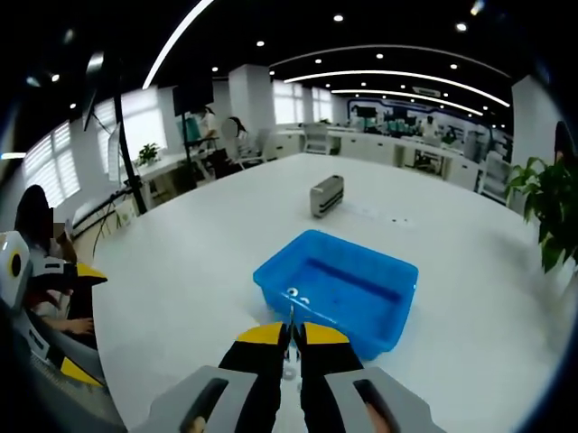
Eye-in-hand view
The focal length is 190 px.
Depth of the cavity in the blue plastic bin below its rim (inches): 2.0
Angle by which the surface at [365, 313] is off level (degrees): 0
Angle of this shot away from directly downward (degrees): 61
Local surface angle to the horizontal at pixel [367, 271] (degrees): 81
